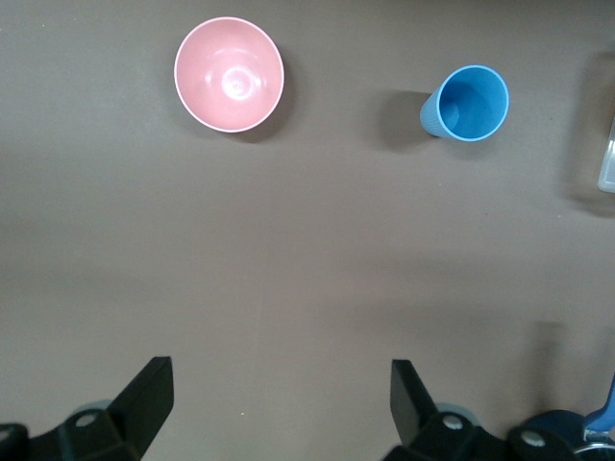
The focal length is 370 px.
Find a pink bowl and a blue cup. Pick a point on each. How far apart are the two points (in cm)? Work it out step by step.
Pink bowl: pixel (229, 69), depth ≈ 49.9 cm
Blue cup: pixel (466, 109), depth ≈ 49.4 cm
Difference across the image ≈ 32.3 cm
Depth difference = 49.9 − 49.4 = 0.5 cm
Total distance = √(difference across the image² + depth difference²) = √(32.3² + 0.5²) = 32.3 cm
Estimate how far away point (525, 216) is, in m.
0.543
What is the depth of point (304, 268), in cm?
55.4
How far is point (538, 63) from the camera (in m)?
0.508
